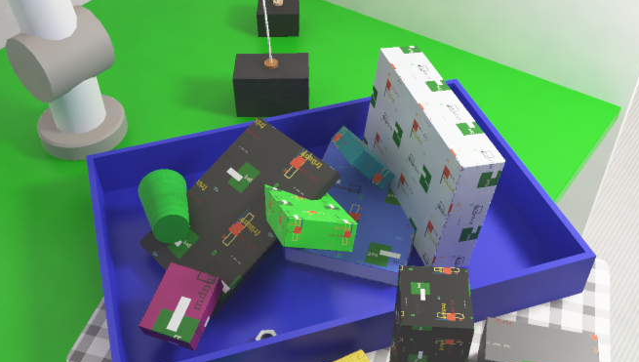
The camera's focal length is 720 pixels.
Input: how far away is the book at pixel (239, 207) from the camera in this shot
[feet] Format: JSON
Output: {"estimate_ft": 3.2}
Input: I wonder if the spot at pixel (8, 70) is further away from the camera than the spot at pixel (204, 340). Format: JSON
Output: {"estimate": true}
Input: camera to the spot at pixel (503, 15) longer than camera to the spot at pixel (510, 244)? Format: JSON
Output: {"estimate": true}
